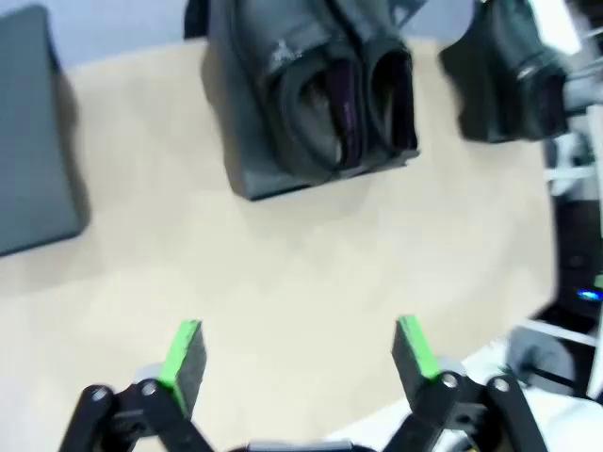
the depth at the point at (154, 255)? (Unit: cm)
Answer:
37.3cm.
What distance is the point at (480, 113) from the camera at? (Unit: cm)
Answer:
48.2cm.
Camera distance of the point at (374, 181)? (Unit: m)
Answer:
0.474m.
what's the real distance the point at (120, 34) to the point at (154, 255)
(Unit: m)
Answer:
1.030m.
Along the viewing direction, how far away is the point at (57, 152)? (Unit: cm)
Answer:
26.0cm.
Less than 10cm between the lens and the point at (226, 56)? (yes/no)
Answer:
No.
